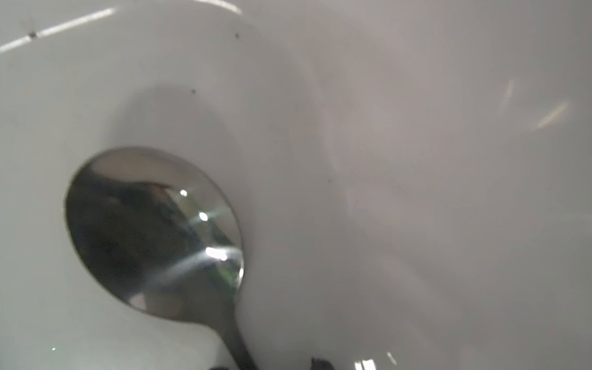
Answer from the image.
From the lens, the point at (64, 327) is about 0.088 m away.
Judging by eye, the point at (374, 132) is 0.085 m from the camera.
The camera's distance to the point at (211, 24) comes out to 0.076 m.
The point at (180, 321) has a depth from the camera of 0.089 m.
